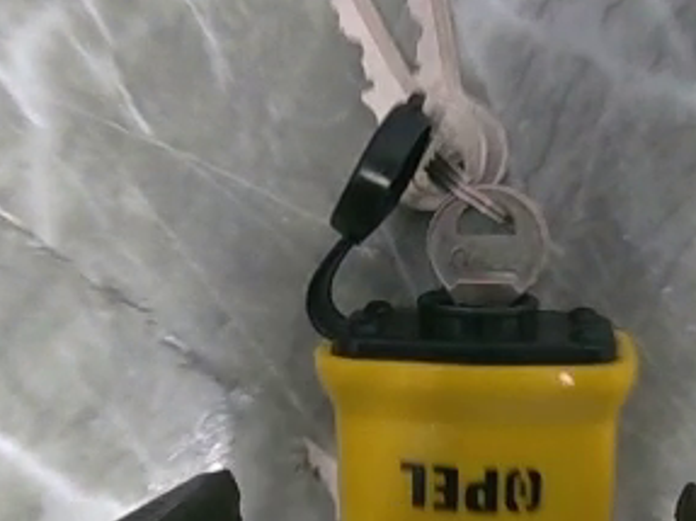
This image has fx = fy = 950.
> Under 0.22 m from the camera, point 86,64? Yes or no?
yes
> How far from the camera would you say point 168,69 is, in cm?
17.0 cm
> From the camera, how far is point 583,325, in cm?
14.7 cm
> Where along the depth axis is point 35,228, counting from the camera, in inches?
6.9 in
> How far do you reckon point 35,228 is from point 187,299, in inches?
1.1 in
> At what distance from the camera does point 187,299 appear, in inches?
6.8 in
